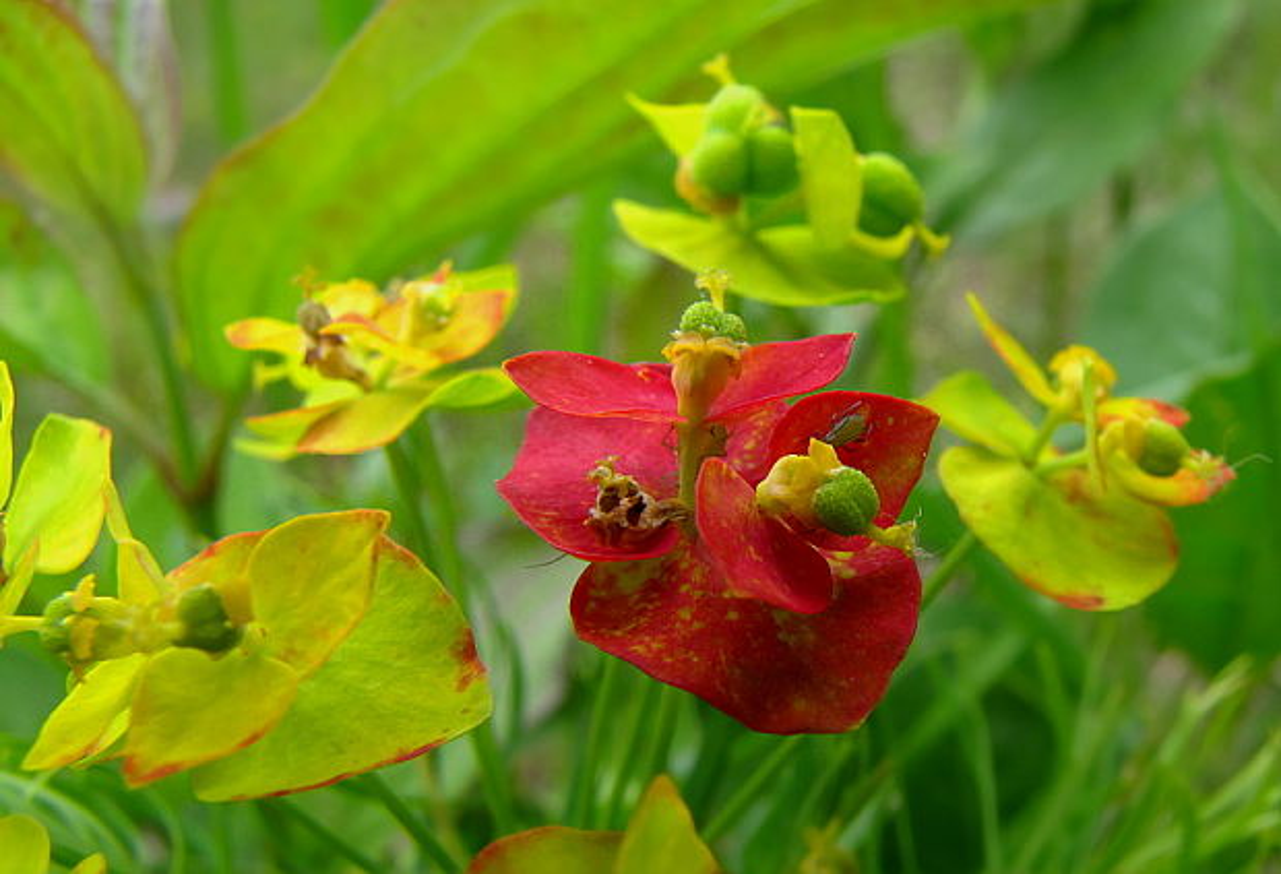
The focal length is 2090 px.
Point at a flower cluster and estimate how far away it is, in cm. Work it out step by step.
Location: (730, 517)
Opposite edges: (536, 352), (895, 666)
Size in pixels = sqrt((895 - 536)**2 + (666 - 352)**2) = 477 px
True size ~ 1.7 cm
Depth = focal length * true size / size in pixels = 2090 * 1.7 / 477 = 7.4 cm
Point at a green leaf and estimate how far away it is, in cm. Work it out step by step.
Location: (370, 691)
Opposite edges: (207, 800), (461, 614)
Size in pixels = sqrt((461 - 207)**2 + (800 - 614)**2) = 315 px
True size ~ 1.1 cm
Depth = focal length * true size / size in pixels = 2090 * 1.1 / 315 = 7.3 cm
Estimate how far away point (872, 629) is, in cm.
7.4
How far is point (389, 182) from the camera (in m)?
0.124
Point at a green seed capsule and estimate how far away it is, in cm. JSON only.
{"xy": [889, 195], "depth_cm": 9.2}
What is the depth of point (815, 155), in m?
0.090
